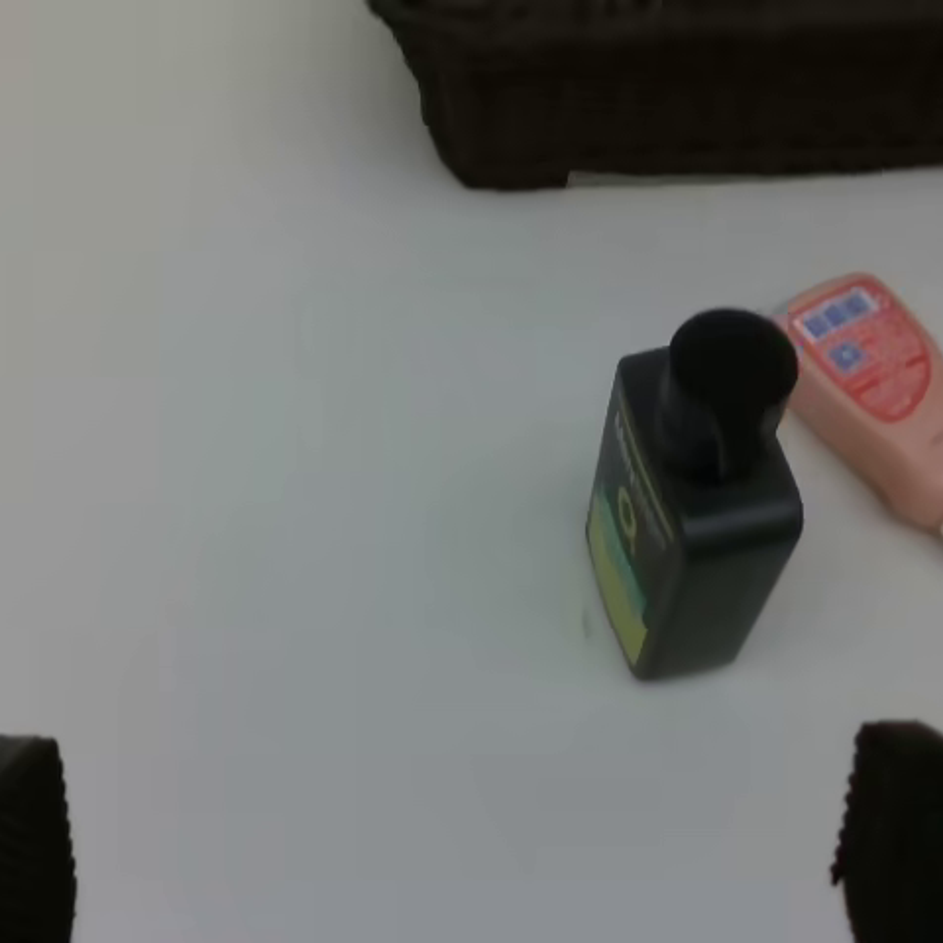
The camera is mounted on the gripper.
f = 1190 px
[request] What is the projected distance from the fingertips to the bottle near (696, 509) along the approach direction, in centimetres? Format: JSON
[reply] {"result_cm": 18.3}
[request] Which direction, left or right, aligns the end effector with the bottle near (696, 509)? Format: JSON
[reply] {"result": "right"}
